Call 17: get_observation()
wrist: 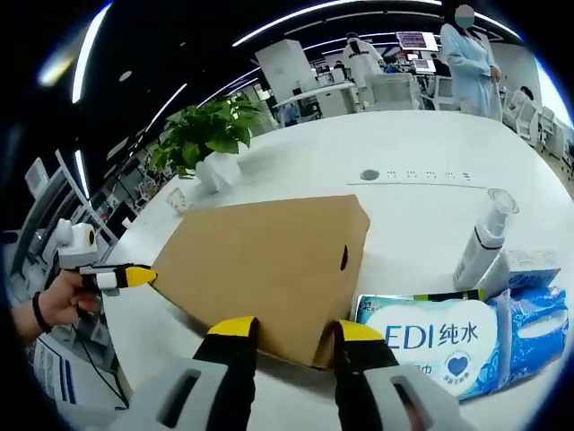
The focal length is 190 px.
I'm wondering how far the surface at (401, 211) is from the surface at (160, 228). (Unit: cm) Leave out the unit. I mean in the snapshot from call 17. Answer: 78.3
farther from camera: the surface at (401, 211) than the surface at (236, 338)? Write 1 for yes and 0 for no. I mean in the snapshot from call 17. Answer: 1
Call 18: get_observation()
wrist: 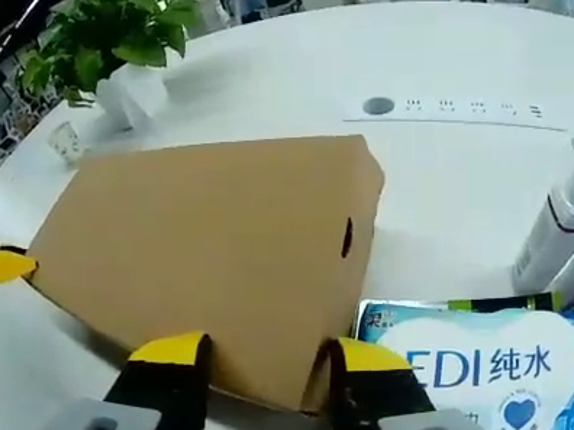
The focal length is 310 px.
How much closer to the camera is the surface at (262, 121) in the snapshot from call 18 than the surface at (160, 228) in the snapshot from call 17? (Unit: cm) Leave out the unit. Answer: 20.6
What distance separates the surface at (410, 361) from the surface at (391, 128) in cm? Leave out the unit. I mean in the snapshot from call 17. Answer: 62.8
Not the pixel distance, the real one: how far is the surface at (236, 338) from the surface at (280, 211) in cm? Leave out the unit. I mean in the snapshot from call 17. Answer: 12.1
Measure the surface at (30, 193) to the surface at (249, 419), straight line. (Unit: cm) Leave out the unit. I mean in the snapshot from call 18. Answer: 72.0
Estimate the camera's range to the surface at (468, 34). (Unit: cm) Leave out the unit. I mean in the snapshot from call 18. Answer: 44.3
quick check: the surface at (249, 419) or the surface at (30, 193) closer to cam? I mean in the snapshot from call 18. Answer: surface at (249, 419)
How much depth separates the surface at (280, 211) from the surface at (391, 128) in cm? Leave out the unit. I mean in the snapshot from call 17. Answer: 31.1
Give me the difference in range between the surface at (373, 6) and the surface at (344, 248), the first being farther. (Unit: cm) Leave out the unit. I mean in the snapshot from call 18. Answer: 54.2
